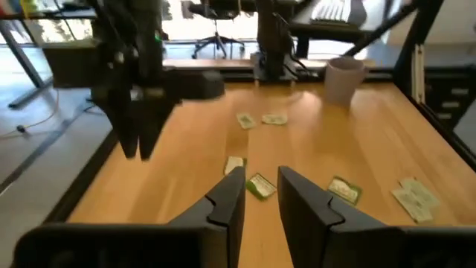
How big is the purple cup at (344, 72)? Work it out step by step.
Real span ≈ 12.6 cm
Endpoints: (331, 103), (352, 56)
Span in the image = √((352 − 331)² + (103 − 56)²) = 51 px
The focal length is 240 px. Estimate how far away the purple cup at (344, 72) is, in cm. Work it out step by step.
Depth = focal length × real span ÷ span in the image = 240 × 12.6 ÷ 51 = 59.3 cm
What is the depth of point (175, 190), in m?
0.431
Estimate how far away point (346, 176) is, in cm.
44.2
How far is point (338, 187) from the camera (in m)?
0.423
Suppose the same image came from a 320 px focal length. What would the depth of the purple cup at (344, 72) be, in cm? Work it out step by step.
Depth = focal length × real span ÷ span in the image = 320 × 12.6 ÷ 51 = 79.1 cm
